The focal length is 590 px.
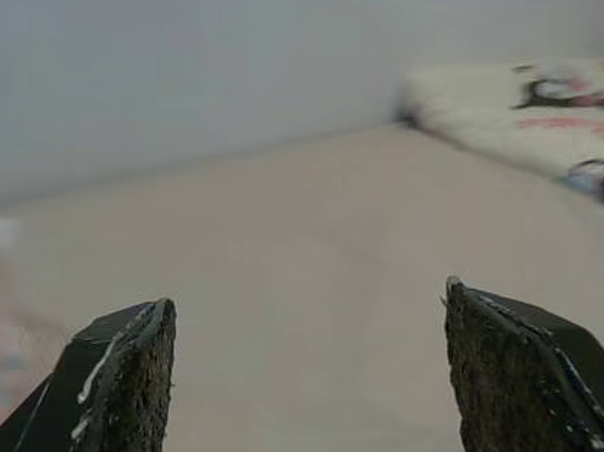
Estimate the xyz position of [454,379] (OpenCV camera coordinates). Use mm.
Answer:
(27, 27, 105)

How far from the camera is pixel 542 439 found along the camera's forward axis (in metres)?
0.073

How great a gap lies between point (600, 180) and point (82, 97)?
693 mm

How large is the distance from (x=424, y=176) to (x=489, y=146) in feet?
0.426

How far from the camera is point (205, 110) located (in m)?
0.876

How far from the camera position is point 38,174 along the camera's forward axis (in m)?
0.787

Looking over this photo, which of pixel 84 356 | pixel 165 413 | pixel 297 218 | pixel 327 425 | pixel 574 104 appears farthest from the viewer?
pixel 574 104

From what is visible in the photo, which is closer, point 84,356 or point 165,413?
point 84,356

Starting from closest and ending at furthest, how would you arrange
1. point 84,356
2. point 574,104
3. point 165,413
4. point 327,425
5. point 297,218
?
point 84,356 → point 165,413 → point 327,425 → point 297,218 → point 574,104

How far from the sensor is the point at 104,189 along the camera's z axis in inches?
31.30

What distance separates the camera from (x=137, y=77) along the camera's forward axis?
81.2 cm

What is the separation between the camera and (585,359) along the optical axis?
0.073 m

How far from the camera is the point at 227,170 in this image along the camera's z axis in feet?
2.795

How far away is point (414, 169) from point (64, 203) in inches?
19.39

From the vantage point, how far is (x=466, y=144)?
94.1 cm

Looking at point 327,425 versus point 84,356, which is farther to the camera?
point 327,425

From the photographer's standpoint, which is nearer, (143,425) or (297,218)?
(143,425)

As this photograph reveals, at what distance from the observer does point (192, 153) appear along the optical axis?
34.95 inches

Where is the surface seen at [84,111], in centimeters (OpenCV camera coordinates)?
(-29.7, -15.6, 79.3)

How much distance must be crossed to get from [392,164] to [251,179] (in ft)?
0.693

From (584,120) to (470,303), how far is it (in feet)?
3.189

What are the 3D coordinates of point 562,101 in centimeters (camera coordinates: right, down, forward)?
(43.9, -20.9, 104.6)

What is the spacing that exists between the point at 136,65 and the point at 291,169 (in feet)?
0.854
